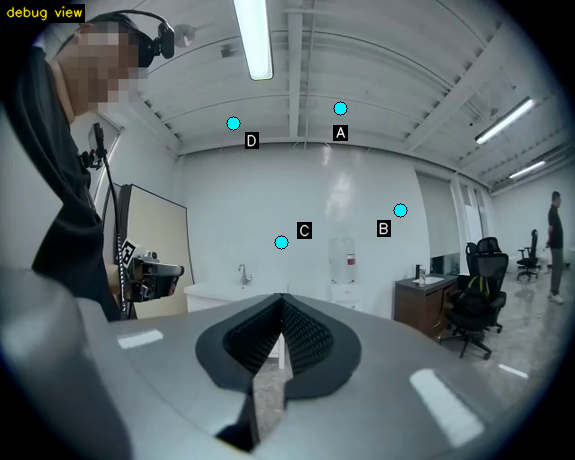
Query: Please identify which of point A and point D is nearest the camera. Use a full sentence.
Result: In this photo, of point A and point D, the one closer to the camera is point A.
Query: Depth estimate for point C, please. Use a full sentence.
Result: From the viewpoint of this photo, point C is 5.5 ft away.
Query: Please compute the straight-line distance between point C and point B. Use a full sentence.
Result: Point C and point B sit about 6.0 ft from each other.
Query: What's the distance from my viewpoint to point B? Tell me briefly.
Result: The camera is separated from point B by 5.4 ft.
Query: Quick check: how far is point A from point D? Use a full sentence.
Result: The 3D distance between point A and point D comes to 4.8 ft.
